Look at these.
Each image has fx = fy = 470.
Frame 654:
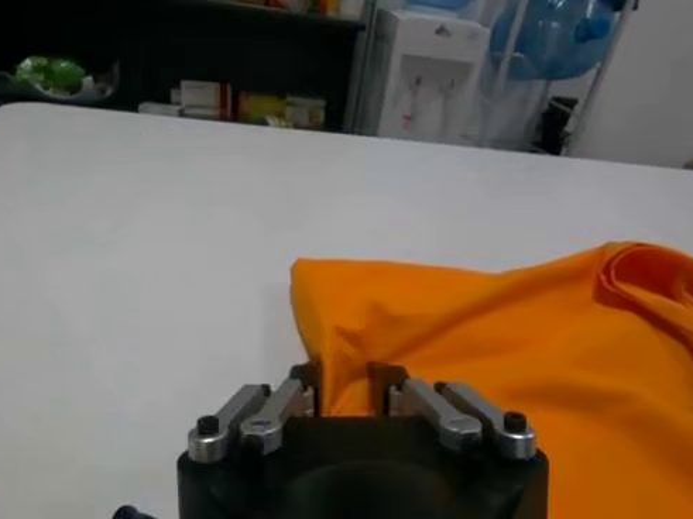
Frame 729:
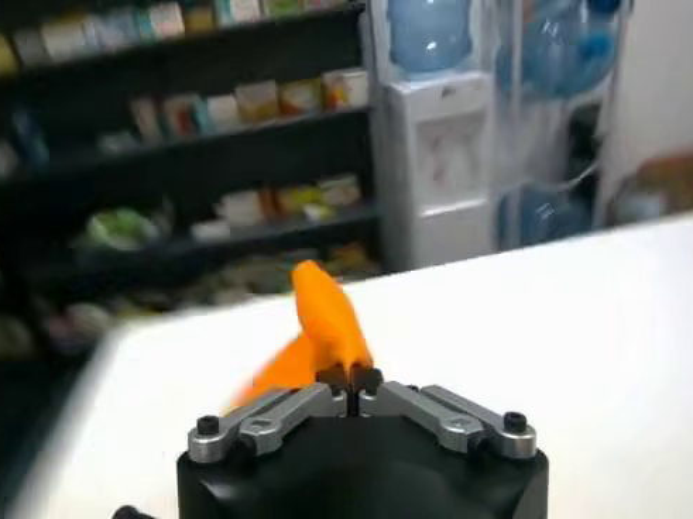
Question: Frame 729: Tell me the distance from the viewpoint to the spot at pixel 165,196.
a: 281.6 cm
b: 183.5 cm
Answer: b

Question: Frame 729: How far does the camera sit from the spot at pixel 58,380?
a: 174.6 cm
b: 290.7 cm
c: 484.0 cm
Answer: a

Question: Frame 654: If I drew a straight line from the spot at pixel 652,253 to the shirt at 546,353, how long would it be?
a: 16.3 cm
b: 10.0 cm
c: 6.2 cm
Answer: b

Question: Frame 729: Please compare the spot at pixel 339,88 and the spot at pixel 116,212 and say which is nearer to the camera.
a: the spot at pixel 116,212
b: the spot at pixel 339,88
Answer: b

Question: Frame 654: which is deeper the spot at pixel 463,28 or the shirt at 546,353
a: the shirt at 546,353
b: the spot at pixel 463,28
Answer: b

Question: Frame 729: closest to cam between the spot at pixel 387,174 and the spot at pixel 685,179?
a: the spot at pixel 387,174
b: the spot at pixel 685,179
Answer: a

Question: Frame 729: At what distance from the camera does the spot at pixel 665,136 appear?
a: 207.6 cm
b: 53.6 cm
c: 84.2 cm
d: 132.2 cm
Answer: a

